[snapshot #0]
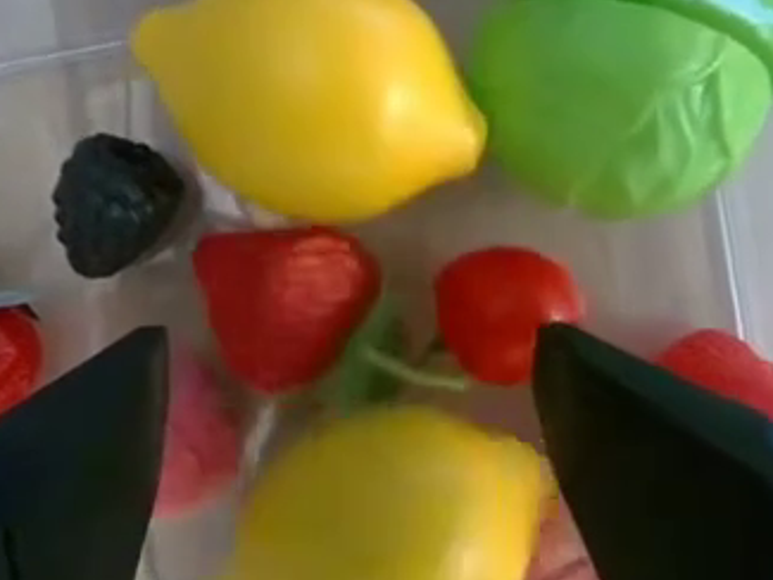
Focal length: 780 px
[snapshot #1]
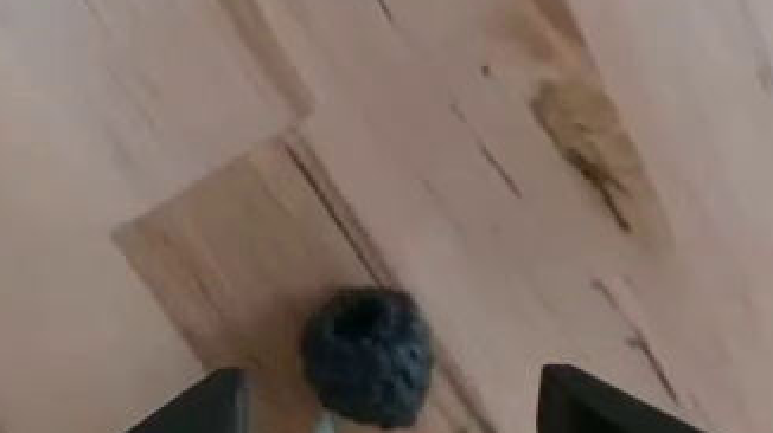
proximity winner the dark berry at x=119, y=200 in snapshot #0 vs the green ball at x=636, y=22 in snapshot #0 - the green ball
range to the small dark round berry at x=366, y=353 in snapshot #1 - 0.13 m
